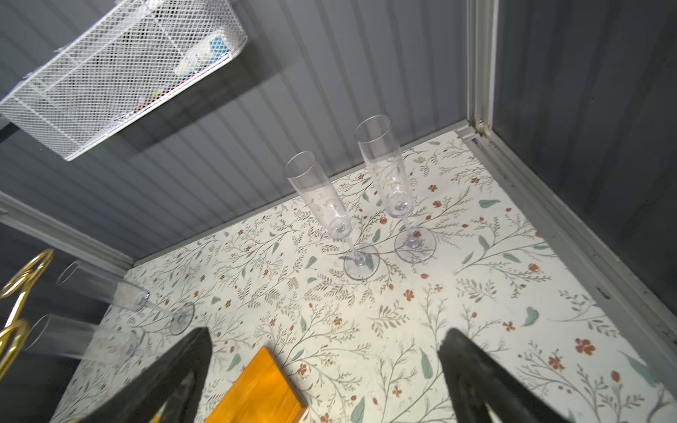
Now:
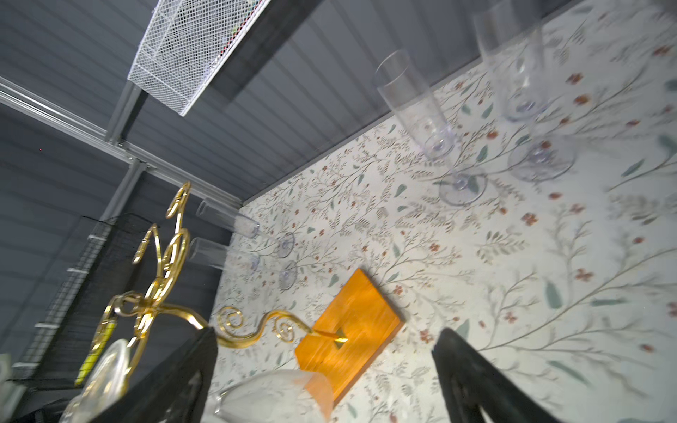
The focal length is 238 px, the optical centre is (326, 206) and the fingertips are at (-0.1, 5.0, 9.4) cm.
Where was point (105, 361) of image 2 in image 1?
out of view
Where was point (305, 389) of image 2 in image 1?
out of view
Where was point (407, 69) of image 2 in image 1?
[313, 166]
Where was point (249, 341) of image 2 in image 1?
out of view
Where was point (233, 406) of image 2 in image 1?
out of view
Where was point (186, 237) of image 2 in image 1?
[22, 332]
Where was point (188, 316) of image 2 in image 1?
out of view
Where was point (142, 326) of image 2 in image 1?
out of view
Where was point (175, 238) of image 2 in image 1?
[2, 333]
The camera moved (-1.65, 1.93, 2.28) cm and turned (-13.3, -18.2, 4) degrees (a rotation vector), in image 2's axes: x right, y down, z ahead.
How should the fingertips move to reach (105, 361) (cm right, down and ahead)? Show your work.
In image 1: out of view, so can't triangulate
Depth by eye ≈ 17.0 cm
Right of the camera ≈ -15.8 cm
Down from the camera ≈ 10.4 cm
Offset = (right, down, depth) - fingertips = (-15.8, 10.4, 17.0) - (-0.1, 5.0, 9.4) = (-15.7, 5.4, 7.6) cm
If I closed now, would that point be between the fingertips? no
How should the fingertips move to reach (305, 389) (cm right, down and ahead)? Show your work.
In image 1: out of view, so can't triangulate
Depth by eye ≈ 24.9 cm
Right of the camera ≈ -2.2 cm
Down from the camera ≈ 18.0 cm
Offset = (right, down, depth) - fingertips = (-2.2, 18.0, 24.9) - (-0.1, 5.0, 9.4) = (-2.1, 13.0, 15.5) cm
If I closed now, would that point be between the fingertips? no
